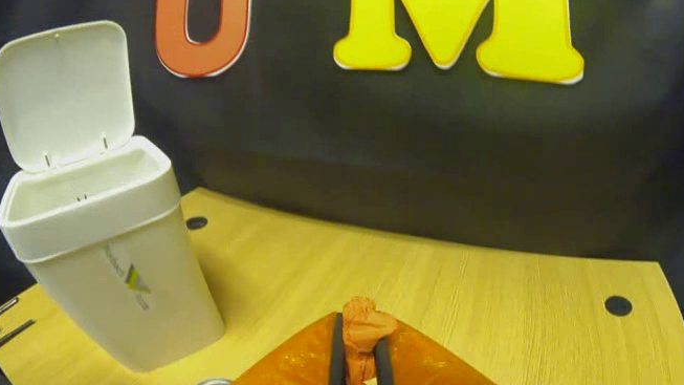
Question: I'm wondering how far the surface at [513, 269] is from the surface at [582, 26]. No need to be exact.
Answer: About 0.45 m.

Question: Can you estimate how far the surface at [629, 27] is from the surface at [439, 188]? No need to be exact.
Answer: About 0.43 m.

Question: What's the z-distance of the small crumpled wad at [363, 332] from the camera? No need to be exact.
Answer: About 0.12 m.

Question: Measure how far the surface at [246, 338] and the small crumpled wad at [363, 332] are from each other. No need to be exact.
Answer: About 0.36 m.

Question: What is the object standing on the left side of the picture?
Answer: It is a white trash bin with its lid open.

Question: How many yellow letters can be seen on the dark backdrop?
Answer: There is one yellow letter.

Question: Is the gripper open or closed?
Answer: Closed on a crumpled orange wad.

